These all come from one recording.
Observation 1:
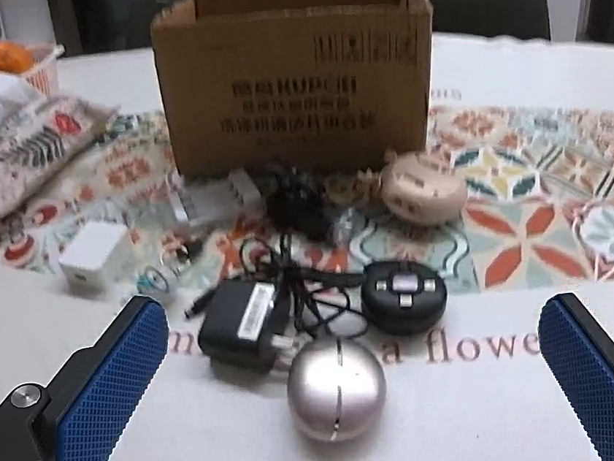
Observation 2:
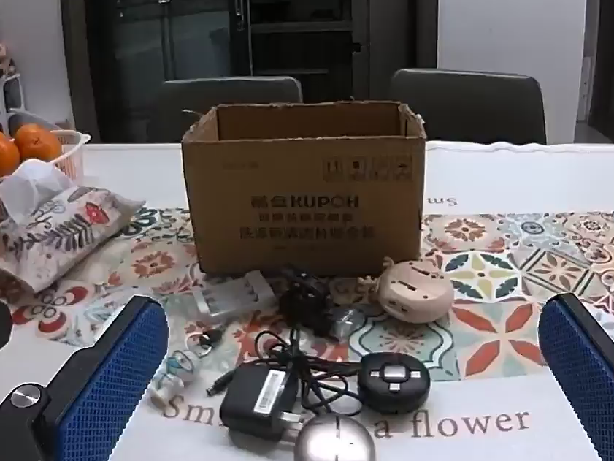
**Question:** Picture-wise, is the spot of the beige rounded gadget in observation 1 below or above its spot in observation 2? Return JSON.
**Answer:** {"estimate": "above"}

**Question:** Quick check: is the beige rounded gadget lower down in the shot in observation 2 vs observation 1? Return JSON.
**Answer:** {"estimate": "yes"}

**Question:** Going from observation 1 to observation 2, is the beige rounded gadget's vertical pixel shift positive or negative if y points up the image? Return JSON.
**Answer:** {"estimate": "negative"}

